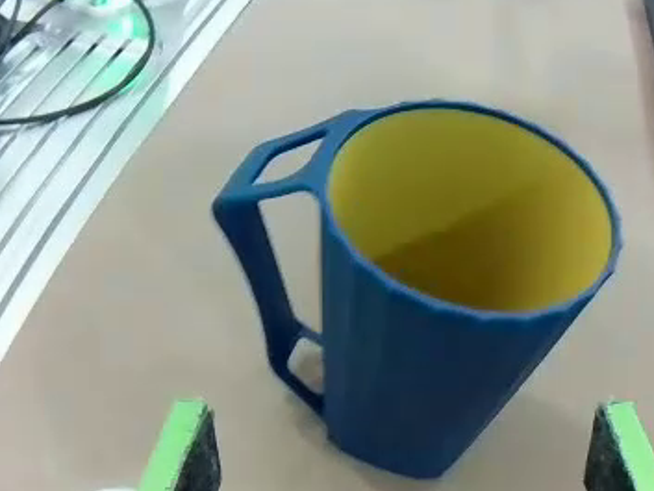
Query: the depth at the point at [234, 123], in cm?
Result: 36 centimeters
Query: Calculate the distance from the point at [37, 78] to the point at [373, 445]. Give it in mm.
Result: 525 millimeters
